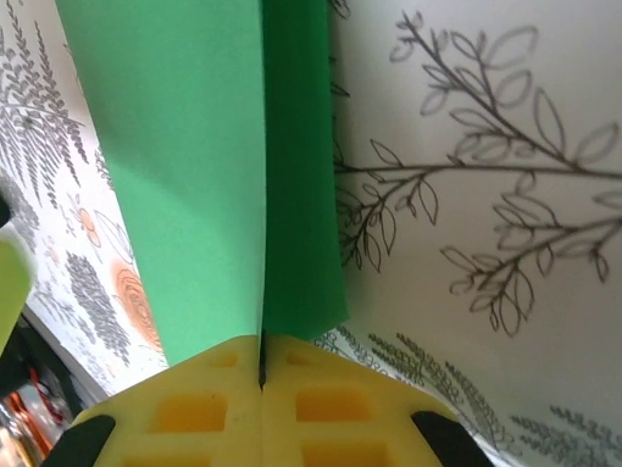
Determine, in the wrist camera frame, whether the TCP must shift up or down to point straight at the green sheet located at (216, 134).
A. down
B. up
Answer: B. up
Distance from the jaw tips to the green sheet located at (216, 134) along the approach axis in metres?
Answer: 0.017 m
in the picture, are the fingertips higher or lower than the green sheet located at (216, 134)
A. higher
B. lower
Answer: B. lower
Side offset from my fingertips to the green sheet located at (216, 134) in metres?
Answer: 0.009 m left
